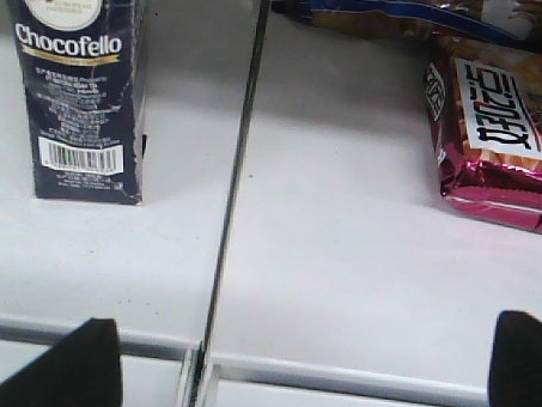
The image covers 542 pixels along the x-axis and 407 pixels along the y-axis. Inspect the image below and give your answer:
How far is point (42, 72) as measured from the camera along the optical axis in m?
0.213

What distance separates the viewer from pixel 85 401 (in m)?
0.102

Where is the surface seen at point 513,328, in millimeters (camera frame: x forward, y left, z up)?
(107, -45, -23)

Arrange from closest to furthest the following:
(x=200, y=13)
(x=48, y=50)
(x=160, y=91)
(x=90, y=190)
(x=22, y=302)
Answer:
(x=48, y=50)
(x=22, y=302)
(x=90, y=190)
(x=160, y=91)
(x=200, y=13)

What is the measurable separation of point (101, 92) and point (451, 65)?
0.653 feet

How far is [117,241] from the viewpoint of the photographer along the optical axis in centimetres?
25.9

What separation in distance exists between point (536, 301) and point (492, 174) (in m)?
0.061

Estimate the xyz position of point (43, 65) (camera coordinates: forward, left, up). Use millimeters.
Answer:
(211, 78, 48)

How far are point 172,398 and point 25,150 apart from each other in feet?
0.448

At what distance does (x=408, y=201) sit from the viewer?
29.9 cm

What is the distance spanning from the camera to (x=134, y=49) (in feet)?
0.704

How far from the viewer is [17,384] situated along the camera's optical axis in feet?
0.301

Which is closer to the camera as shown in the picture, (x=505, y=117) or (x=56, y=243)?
(x=56, y=243)

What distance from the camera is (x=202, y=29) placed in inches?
15.38

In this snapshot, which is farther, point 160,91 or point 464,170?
point 160,91

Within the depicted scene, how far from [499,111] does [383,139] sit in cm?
6.6

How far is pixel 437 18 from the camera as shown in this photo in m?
0.372

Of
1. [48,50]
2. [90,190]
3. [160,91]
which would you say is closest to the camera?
[48,50]

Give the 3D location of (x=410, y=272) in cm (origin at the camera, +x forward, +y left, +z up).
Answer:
(26.5, -6.3, -3.1)

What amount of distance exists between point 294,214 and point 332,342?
71 mm

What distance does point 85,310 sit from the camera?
0.765 feet

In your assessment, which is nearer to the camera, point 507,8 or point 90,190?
point 90,190

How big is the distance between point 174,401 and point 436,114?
199 millimetres
